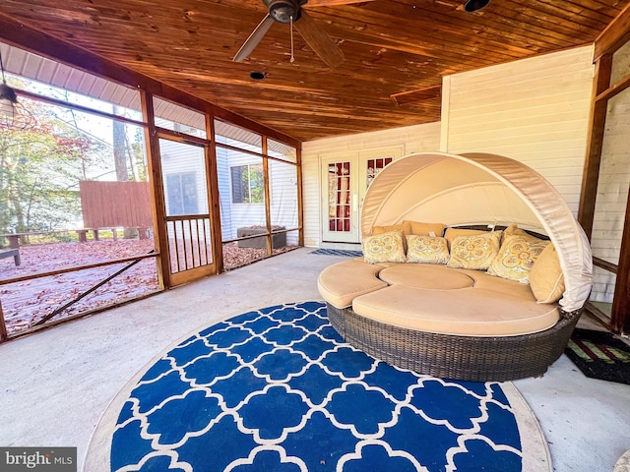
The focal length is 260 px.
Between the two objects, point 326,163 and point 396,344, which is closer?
point 396,344

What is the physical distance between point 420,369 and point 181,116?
468 centimetres

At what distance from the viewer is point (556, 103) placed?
311 cm

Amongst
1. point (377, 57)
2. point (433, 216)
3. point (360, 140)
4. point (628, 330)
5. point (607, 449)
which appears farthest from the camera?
point (360, 140)

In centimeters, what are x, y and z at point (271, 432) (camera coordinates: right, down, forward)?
(-24, 108, 145)

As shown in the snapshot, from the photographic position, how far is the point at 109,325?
2740mm

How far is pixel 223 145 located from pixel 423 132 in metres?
4.24

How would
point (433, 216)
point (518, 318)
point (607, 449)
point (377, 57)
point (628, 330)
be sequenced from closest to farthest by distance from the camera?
1. point (607, 449)
2. point (518, 318)
3. point (628, 330)
4. point (377, 57)
5. point (433, 216)

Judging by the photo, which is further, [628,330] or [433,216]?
[433,216]

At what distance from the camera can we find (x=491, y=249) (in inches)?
111

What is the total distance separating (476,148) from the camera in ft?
11.6

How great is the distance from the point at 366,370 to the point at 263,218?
643 cm

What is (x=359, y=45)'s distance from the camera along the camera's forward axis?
9.33 feet

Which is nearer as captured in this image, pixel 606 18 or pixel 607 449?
pixel 607 449

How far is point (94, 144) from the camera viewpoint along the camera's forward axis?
311 centimetres

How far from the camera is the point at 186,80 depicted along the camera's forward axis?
3549 mm

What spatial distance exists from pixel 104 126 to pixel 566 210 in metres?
4.71

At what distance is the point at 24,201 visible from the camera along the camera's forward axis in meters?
2.63

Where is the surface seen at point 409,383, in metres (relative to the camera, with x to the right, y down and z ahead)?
(0.65, 1.02, 1.83)

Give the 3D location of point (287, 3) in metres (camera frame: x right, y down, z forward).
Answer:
(-0.18, -1.52, 1.73)

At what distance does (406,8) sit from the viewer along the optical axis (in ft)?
7.46

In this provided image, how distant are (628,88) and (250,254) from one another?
6.72 m

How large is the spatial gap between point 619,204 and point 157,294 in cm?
580
